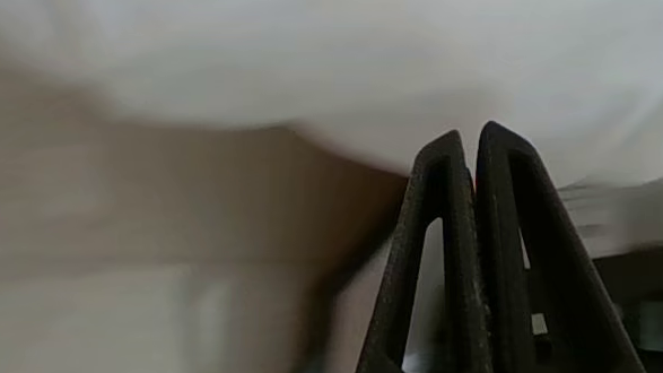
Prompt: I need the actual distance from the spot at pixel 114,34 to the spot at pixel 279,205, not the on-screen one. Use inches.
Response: Close to 22 in.

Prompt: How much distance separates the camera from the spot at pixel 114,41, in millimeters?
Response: Roughly 338 mm from the viewpoint.

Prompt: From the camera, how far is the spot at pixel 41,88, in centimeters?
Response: It's 82 cm away.

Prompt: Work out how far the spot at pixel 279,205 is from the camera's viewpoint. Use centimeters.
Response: It's 89 cm away.

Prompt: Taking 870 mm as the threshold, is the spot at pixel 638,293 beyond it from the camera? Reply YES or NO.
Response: NO

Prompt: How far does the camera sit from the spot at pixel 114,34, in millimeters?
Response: Roughly 333 mm.

